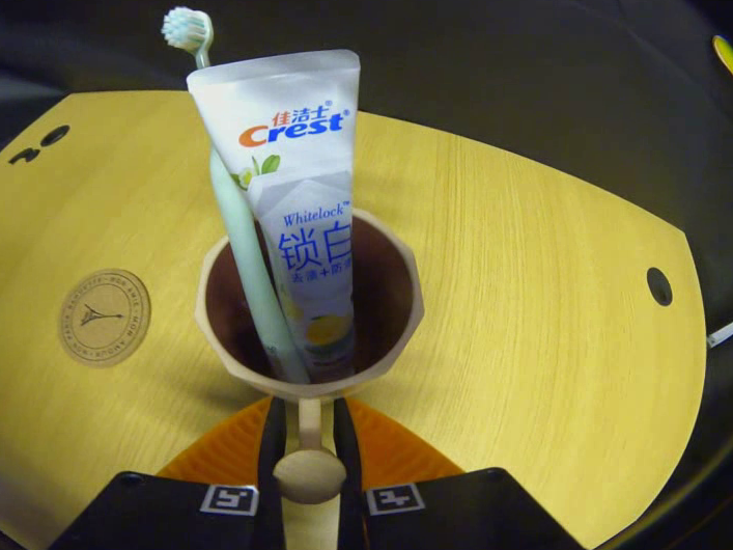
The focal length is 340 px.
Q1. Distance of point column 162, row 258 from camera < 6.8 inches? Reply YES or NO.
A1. NO.

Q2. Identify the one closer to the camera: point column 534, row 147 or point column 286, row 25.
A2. Point column 286, row 25.

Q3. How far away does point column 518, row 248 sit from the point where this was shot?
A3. 11.0 inches.

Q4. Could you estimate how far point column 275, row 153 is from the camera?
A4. 3.0 inches.

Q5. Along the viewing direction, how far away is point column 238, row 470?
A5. 3.1 inches.

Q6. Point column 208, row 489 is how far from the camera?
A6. 2.4 inches.

